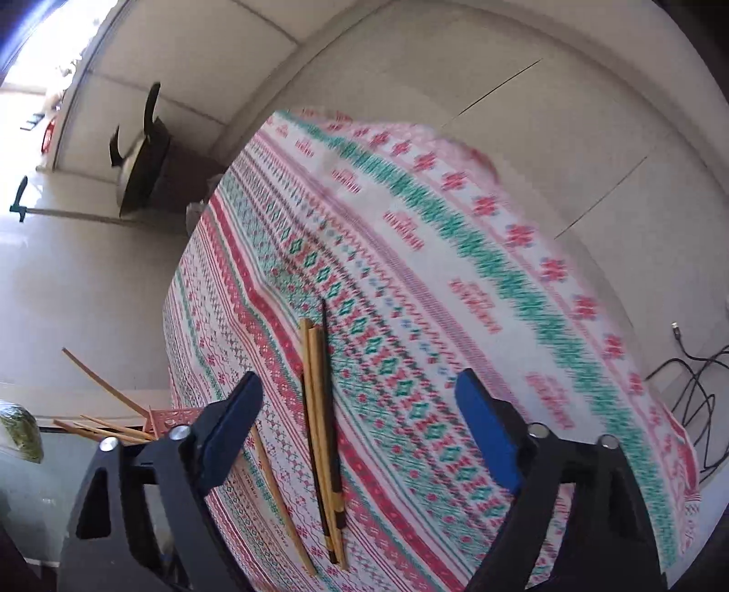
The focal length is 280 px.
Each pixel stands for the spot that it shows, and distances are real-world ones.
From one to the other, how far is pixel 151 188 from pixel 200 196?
18.5 centimetres

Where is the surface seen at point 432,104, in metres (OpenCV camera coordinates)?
(0.152, -0.414, 0.469)

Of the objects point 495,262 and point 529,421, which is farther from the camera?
point 495,262

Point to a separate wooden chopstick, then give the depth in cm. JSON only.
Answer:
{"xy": [280, 501], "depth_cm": 23.3}

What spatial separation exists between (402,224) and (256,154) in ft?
0.806

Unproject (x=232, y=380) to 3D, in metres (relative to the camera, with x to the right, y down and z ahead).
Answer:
(-0.146, 0.091, 0.290)

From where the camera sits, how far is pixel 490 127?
0.398 meters

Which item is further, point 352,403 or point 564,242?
point 564,242

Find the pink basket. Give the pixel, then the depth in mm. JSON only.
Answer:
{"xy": [176, 417], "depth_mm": 240}

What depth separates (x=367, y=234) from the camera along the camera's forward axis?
0.203m

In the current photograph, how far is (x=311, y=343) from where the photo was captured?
0.213 m

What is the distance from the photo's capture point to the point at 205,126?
770 mm

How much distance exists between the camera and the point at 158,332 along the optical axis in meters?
0.655

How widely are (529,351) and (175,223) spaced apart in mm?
1106

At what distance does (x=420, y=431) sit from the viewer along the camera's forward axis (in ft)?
0.536

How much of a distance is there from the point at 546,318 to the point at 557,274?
25 mm

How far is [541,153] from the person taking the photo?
0.347m

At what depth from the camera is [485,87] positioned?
0.401 meters

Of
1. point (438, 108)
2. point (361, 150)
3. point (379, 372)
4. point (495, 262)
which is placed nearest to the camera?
point (495, 262)
